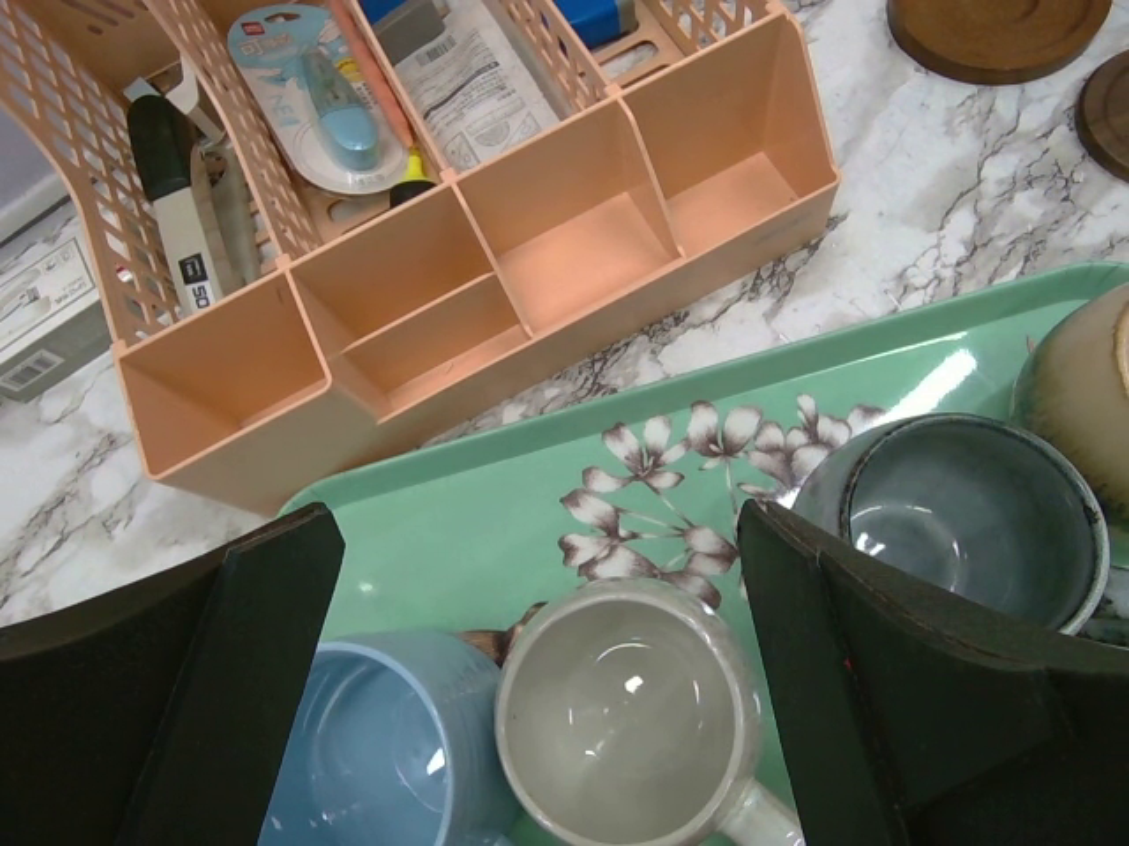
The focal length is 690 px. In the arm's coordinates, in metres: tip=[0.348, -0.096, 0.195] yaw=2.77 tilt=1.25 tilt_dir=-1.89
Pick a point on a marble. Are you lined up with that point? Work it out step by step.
Marble: at (974, 189)
Where the gripper would land if lowered straight down: (593, 582)
Error right in the picture: about 0.191 m
Error up in the picture: about 0.203 m
Picture right, in the arm's axes = (cos(yaw), sin(yaw)) = (cos(2.77), sin(2.77)) = (-0.932, 0.363)
Picture up, in the arm's axes = (-sin(yaw), cos(yaw)) = (-0.363, -0.932)
Move = error right * picture right + error up * picture up = 0.191 * (-0.932, 0.363) + 0.203 * (-0.363, -0.932) = (-0.252, -0.120) m
New position = tip + move = (0.348, -0.096) + (-0.252, -0.120) = (0.096, -0.216) m
Distance to move = sqrt((-0.252)^2 + (-0.120)^2) = 0.279 m
Lined up (within 0.02 m)? 0.279 >= 0.02, so no
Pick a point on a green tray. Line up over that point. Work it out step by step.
Green tray: at (461, 529)
Where the gripper would land if lowered straight down: (593, 582)
Error right in the picture: about -0.074 m
Error up in the picture: about 0.040 m
Picture right, in the arm's axes = (cos(yaw), sin(yaw)) = (cos(2.77), sin(2.77)) = (-0.932, 0.363)
Picture up, in the arm's axes = (-sin(yaw), cos(yaw)) = (-0.363, -0.932)
Move = error right * picture right + error up * picture up = -0.074 * (-0.932, 0.363) + 0.040 * (-0.363, -0.932) = (0.054, -0.064) m
New position = tip + move = (0.348, -0.096) + (0.054, -0.064) = (0.402, -0.160) m
Distance to move = sqrt(0.054^2 + (-0.064)^2) = 0.084 m
Lined up to begin with (within 0.02 m)? 0.084 >= 0.02, so no
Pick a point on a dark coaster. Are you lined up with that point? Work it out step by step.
Dark coaster: at (981, 43)
Where the gripper would land if lowered straight down: (593, 582)
Error right in the picture: about 0.209 m
Error up in the picture: about 0.290 m
Picture right, in the arm's axes = (cos(yaw), sin(yaw)) = (cos(2.77), sin(2.77)) = (-0.932, 0.363)
Picture up, in the arm's axes = (-sin(yaw), cos(yaw)) = (-0.363, -0.932)
Move = error right * picture right + error up * picture up = 0.209 * (-0.932, 0.363) + 0.290 * (-0.363, -0.932) = (-0.300, -0.194) m
New position = tip + move = (0.348, -0.096) + (-0.300, -0.194) = (0.048, -0.290) m
Distance to move = sqrt((-0.300)^2 + (-0.194)^2) = 0.357 m
Lined up (within 0.02 m)? 0.357 >= 0.02, so no
